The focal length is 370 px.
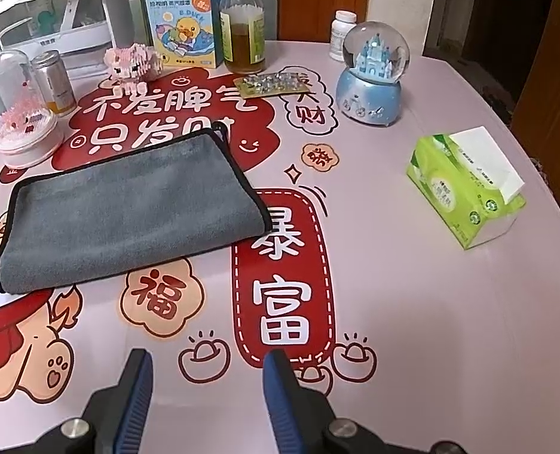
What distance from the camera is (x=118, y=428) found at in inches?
2.78

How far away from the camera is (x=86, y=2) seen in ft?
1.633

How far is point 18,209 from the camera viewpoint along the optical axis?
0.362m

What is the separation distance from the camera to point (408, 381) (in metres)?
0.298

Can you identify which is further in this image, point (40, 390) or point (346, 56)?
point (346, 56)

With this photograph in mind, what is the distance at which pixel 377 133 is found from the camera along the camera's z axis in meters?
0.528

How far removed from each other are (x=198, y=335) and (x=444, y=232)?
30.7cm

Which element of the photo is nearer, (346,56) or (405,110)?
(346,56)

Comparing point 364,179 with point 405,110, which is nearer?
point 364,179

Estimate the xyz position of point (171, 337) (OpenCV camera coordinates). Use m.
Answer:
(-0.095, 0.098, 0.304)

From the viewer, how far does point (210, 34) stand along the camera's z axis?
1.893ft

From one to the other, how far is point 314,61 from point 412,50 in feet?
0.982

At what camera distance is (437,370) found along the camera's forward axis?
30.6cm

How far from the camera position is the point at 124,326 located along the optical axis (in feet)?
1.001

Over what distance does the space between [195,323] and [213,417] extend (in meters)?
0.089

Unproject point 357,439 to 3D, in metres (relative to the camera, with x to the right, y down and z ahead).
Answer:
(0.020, 0.049, 0.074)

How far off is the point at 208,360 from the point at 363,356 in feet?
0.454

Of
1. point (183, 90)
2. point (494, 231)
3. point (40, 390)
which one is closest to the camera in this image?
point (40, 390)

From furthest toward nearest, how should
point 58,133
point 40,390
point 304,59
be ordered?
point 304,59 > point 58,133 > point 40,390

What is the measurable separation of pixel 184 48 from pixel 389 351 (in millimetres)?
595

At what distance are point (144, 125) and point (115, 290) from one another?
0.925 ft

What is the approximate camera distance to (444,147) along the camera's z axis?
41.3 cm

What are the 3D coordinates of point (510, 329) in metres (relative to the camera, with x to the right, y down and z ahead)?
(0.265, 0.102, 0.340)
